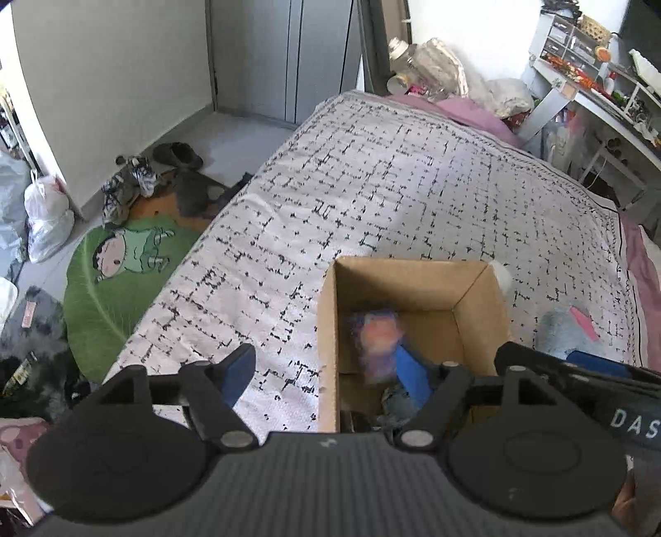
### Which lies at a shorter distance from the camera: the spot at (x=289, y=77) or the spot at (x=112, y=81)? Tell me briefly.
The spot at (x=112, y=81), it seems.

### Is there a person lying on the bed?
No

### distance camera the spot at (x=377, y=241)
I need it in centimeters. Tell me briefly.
The spot at (x=377, y=241) sits about 39.1 cm away.

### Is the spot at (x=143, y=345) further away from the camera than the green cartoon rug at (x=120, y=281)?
no

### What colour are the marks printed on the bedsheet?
Black

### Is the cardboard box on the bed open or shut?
The cardboard box is open at the top.

